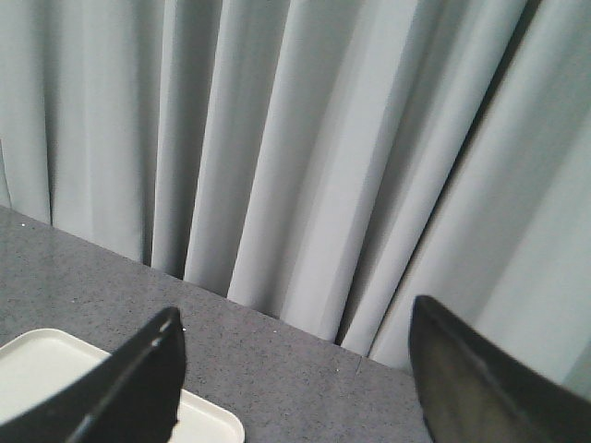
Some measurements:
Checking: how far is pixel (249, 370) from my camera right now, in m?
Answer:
Roughly 0.603 m from the viewpoint.
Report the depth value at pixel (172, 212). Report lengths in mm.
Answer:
Around 745 mm.
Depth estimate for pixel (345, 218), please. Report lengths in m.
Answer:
I'd estimate 0.618 m.
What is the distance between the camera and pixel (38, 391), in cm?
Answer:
It's 50.3 cm away.
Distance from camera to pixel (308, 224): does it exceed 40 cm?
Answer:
Yes
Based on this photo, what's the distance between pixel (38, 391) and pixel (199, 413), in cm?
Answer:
17.7 cm or so.
